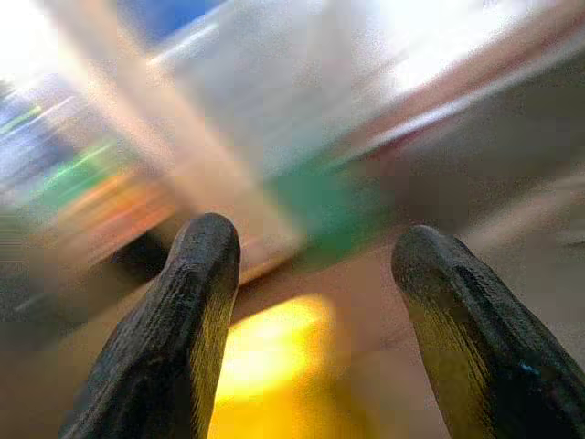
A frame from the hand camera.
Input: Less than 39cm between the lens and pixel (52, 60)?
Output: yes
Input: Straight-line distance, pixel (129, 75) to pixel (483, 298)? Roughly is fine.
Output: 20cm
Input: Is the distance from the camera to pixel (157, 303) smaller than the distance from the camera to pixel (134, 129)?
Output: yes
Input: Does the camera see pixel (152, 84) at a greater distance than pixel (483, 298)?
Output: yes
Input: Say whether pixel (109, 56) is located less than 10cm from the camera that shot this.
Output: no
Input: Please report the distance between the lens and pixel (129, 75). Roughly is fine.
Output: 20cm
